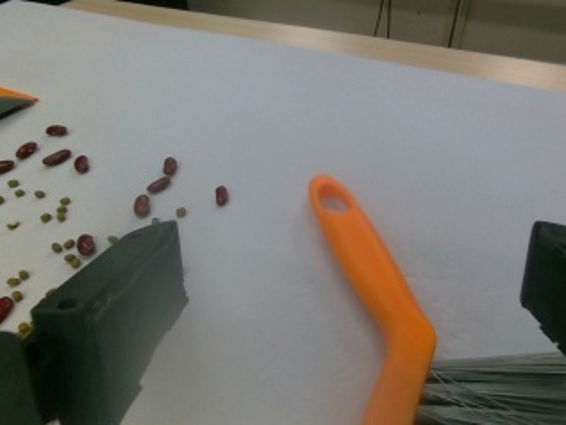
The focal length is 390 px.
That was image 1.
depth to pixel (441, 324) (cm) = 16.4
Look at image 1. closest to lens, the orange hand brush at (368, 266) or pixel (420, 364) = pixel (420, 364)
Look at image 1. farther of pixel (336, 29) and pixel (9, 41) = pixel (336, 29)
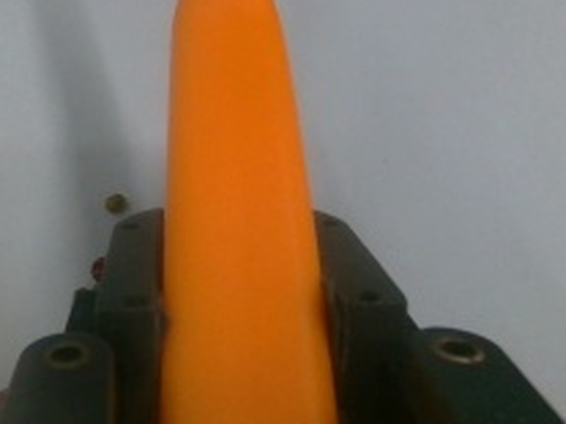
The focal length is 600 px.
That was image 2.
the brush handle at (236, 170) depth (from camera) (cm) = 8.7
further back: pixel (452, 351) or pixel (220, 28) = pixel (220, 28)
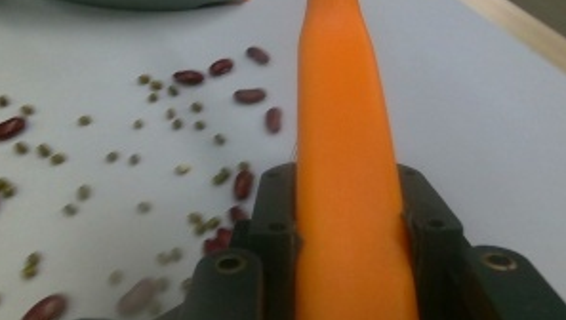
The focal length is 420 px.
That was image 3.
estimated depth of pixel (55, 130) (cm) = 19.6
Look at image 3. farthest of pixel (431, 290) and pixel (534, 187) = pixel (534, 187)
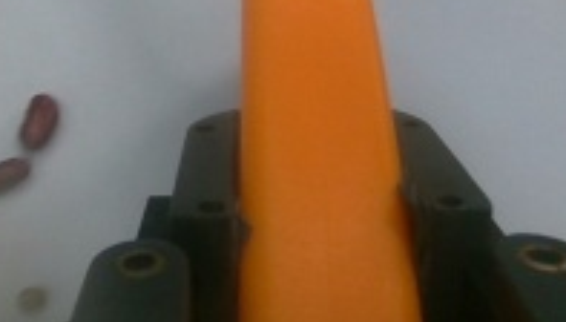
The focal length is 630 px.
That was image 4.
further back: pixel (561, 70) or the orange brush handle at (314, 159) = pixel (561, 70)
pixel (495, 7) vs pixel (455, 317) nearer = pixel (455, 317)
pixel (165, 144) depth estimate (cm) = 15.9
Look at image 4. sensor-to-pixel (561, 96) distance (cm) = 21.1
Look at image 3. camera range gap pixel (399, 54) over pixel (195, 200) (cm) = 9.8
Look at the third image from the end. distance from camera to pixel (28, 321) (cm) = 13.4
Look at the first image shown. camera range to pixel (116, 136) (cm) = 29.0
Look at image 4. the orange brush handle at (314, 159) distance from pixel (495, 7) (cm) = 17.3
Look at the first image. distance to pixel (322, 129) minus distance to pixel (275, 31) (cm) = -18.7
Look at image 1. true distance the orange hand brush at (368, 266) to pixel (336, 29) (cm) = 141.1
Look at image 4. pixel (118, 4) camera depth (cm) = 18.1
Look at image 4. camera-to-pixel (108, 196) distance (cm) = 14.8
